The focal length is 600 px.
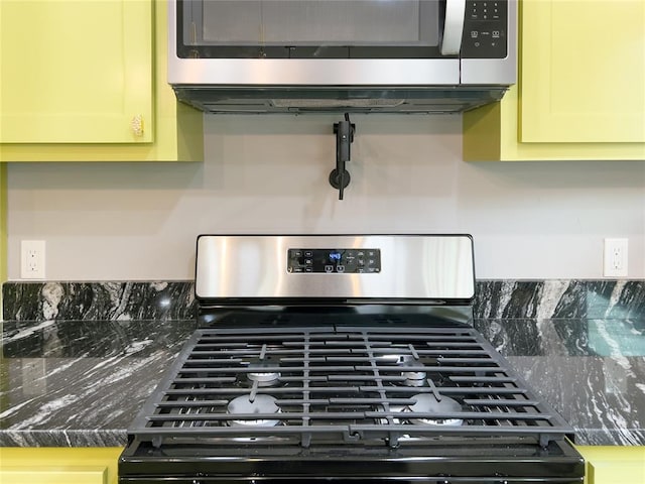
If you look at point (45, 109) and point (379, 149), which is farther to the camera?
point (379, 149)

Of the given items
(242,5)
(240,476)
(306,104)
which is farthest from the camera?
(306,104)

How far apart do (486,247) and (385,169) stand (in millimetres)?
355

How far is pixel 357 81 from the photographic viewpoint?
1221 mm

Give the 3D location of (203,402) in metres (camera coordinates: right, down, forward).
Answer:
(-0.20, 0.27, 1.01)

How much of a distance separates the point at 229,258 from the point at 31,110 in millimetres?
565

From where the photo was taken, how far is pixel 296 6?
1210 mm

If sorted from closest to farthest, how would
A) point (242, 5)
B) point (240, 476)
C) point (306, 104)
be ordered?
point (240, 476) < point (242, 5) < point (306, 104)

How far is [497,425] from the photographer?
38.3 inches

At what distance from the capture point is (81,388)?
113 cm

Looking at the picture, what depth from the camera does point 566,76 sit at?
1314mm

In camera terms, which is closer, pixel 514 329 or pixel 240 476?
pixel 240 476

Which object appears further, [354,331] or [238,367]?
[354,331]

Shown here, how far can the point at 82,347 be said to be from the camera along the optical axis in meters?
1.41

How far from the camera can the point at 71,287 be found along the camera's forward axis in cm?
163

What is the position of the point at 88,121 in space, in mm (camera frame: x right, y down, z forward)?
(-517, -266, 1320)

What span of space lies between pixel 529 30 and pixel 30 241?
4.53 ft

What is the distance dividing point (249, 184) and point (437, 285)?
0.58 metres

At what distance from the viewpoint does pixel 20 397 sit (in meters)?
1.09

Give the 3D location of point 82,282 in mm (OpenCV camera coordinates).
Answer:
(-658, 112, 1639)

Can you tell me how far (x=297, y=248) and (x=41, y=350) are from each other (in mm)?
650

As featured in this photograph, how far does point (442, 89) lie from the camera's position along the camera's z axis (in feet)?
4.20

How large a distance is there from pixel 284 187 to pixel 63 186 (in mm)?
604
